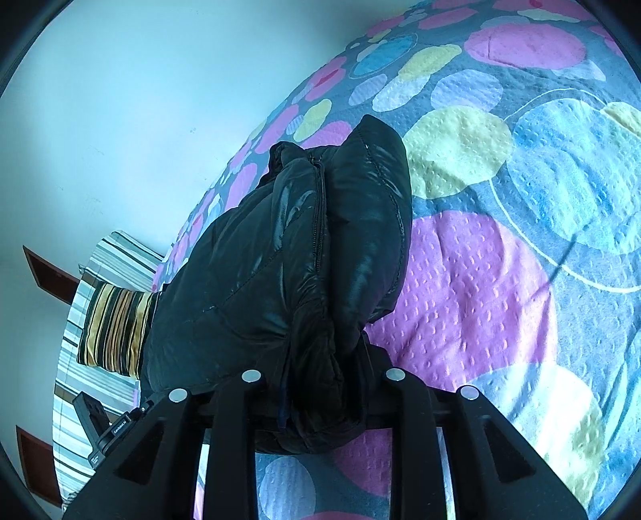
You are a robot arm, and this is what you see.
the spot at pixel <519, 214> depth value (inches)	3.7
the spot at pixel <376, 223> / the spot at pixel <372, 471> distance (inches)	4.8
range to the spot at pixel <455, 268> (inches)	4.4
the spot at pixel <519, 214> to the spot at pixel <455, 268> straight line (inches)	1.8
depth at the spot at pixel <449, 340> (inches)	3.9
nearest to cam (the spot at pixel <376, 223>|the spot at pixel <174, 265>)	spot at pixel <376, 223>
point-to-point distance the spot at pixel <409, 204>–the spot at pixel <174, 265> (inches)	37.6
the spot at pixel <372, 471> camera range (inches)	3.6
